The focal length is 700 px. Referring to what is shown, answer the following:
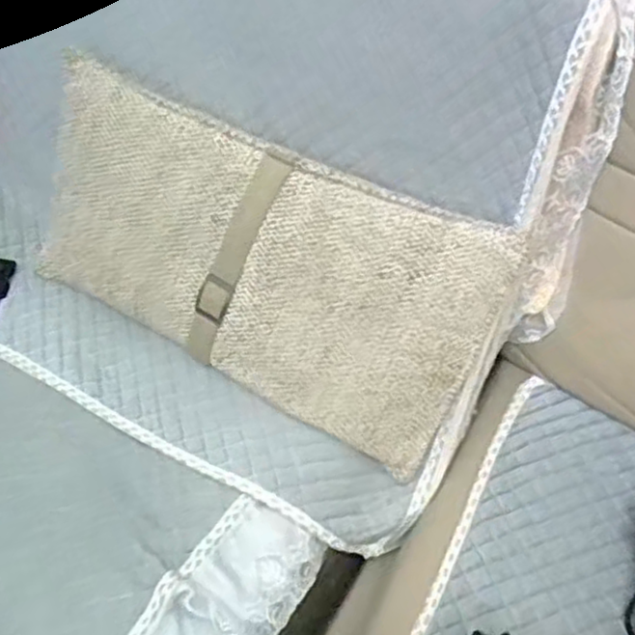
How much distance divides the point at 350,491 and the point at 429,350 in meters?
0.183

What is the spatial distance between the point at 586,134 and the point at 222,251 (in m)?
0.413

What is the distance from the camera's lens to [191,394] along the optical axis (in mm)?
859

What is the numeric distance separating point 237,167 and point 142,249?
0.558ft

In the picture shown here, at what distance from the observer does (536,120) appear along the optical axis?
0.715 metres

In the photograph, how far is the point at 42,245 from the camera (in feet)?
3.286

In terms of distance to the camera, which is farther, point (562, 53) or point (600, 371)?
point (600, 371)

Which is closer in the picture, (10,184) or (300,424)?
(300,424)

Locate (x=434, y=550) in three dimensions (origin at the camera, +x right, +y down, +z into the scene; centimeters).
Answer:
(12.7, 25.3, 76.1)

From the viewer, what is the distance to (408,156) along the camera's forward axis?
0.801 metres

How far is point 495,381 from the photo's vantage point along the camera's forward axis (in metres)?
0.875

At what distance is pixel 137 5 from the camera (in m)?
0.884

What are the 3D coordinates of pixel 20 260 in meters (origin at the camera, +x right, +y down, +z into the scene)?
(-0.428, -0.083, 1.008)

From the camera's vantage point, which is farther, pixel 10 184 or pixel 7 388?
pixel 10 184

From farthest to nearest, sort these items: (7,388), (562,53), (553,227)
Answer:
1. (7,388)
2. (553,227)
3. (562,53)

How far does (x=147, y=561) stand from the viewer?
2.337 feet

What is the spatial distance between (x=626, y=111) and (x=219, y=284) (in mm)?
471

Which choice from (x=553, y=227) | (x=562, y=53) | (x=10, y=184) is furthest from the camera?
(x=10, y=184)

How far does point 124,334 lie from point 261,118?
33.5 cm

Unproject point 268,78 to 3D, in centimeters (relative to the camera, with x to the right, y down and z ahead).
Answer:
(-5.9, -28.9, 84.8)

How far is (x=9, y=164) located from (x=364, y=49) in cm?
59.2

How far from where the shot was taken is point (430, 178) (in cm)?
79.3

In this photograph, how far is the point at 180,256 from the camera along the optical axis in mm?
842
